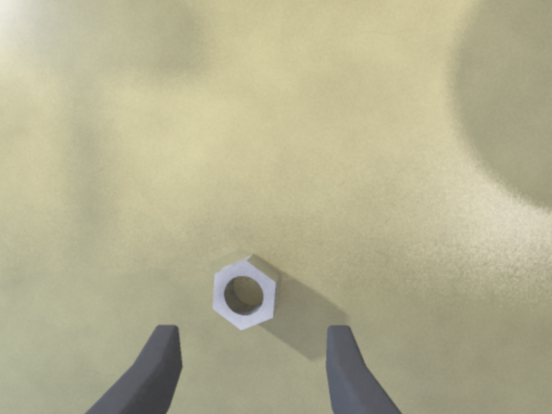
Which is the closer of the two, point (60, 336) or point (277, 180)?
A. point (60, 336)
B. point (277, 180)
-> B
Using depth, how far is the nut at (234, 304) from point (225, 91)?
A. 5 cm
B. 9 cm
C. 2 cm
-> B
Not the pixel distance, the real one: how far is point (182, 23) from point (307, 307)?
A. 97 cm
B. 50 cm
C. 26 cm
D. 13 cm
-> D
Need depth of the nut at (234, 304) from the camera.
A. 18 cm
B. 3 cm
C. 5 cm
D. 10 cm
-> A
How far is point (277, 180) from point (234, 315)?
A. 3 cm
B. 6 cm
C. 4 cm
D. 2 cm
-> B
